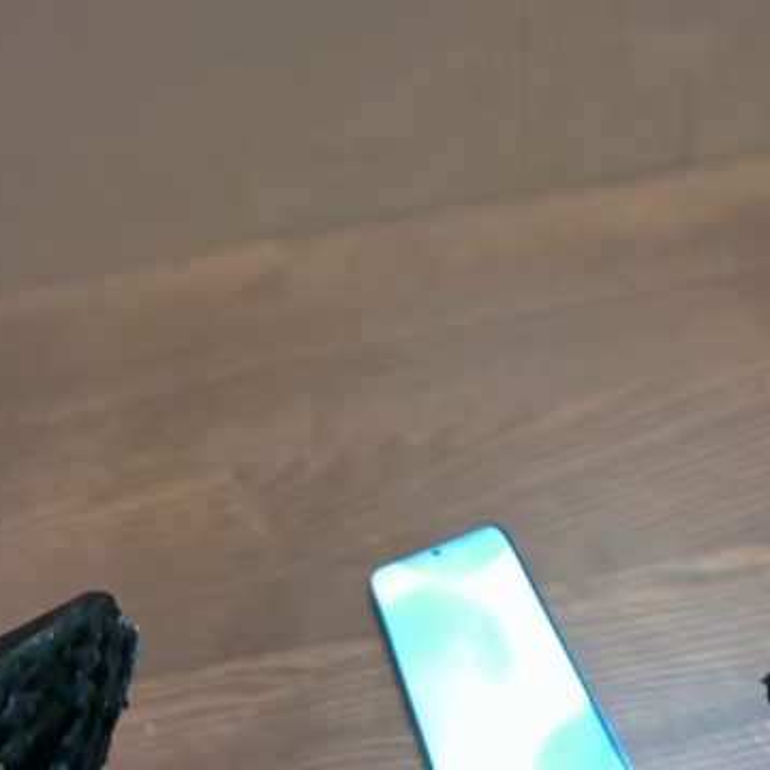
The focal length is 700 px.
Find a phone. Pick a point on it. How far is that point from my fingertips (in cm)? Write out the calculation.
Where the fingertips would meet: at (459, 632), depth ≈ 9.5 cm
Phone: at (503, 704), depth ≈ 29.8 cm
Forward = object depth - fingertip depth = 29.8 - 9.5 = 20.3 cm
Right of the fingertips ≈ 1.7 cm
Down from the fingertips ≈ 10.3 cm
Distance = sqrt(forward^2 + right^2 + down^2) = sqrt(20.3^2 + 1.7^2 + 10.3^2) = 22.8 cm
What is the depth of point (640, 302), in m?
0.49
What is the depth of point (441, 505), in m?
0.39
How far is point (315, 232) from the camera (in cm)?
60.0
